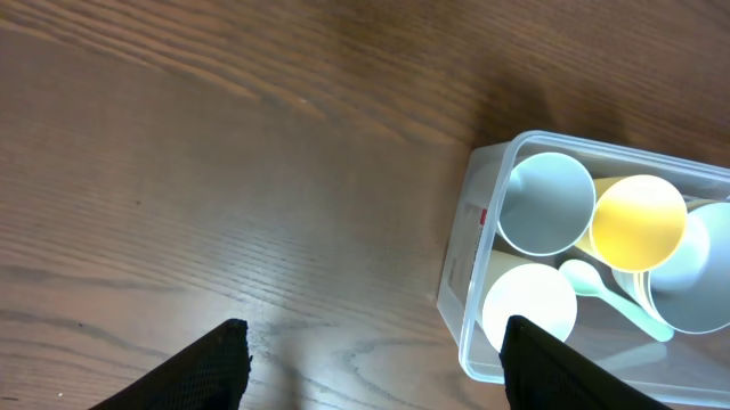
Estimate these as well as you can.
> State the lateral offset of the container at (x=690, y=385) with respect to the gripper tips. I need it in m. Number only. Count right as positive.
0.297
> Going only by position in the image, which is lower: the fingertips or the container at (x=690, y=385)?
the container at (x=690, y=385)
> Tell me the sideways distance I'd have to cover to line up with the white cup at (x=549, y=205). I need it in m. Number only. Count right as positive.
0.153
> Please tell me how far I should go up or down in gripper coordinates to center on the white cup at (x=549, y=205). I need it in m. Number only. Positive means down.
0.065
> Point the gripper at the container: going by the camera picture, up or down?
down
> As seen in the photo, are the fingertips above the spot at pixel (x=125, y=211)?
no
